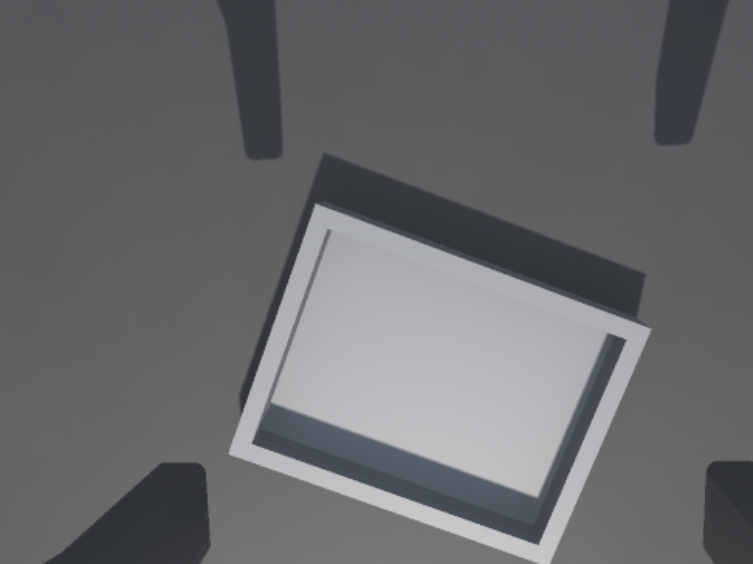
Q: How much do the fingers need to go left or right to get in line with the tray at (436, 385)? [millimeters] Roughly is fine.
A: left by 5mm
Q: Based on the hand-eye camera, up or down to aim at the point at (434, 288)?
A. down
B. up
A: B.
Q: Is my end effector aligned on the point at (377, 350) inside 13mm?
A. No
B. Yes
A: A.
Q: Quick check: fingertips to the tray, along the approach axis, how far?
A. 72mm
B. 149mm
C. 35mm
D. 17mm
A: A.
